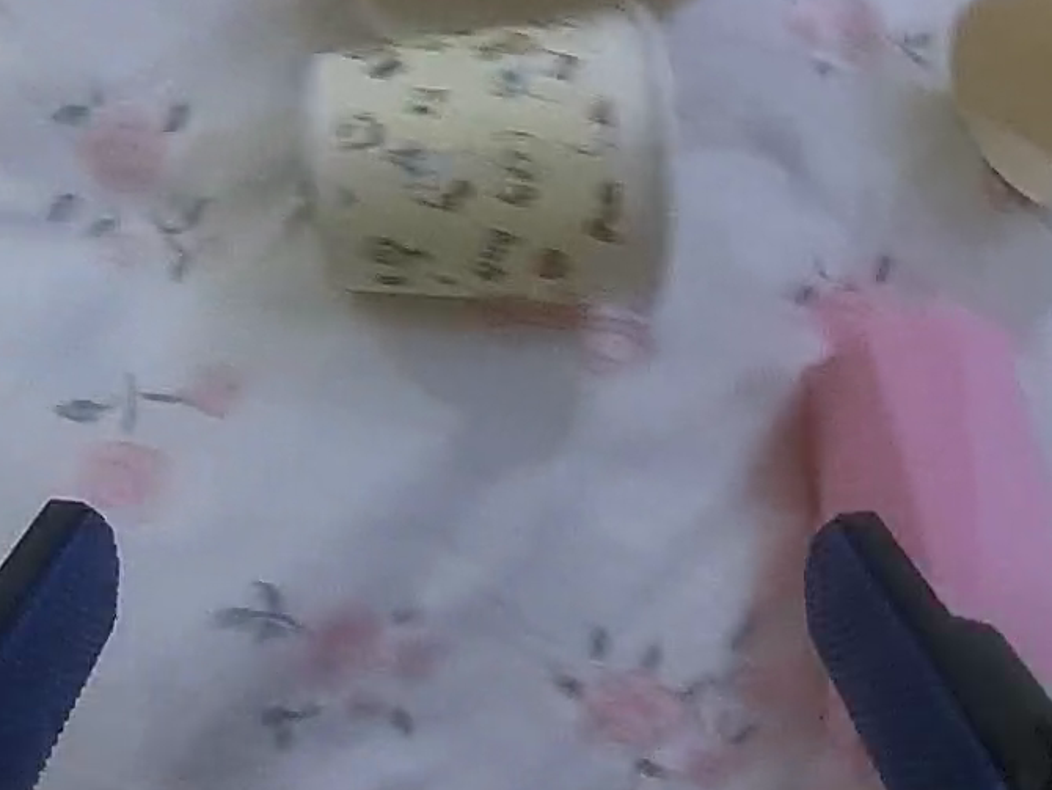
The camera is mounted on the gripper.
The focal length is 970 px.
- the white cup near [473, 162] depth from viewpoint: 185 mm
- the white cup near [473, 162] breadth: 69 mm
